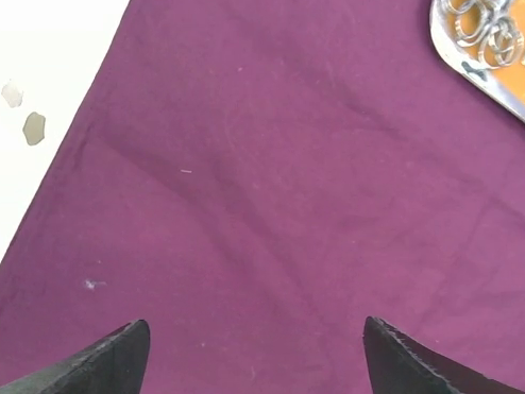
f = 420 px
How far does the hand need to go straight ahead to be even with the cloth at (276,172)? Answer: roughly 16.3cm
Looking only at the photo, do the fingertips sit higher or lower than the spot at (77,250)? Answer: lower
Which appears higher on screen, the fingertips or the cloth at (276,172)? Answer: the cloth at (276,172)
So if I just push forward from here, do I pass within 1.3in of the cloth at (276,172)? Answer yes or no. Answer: no
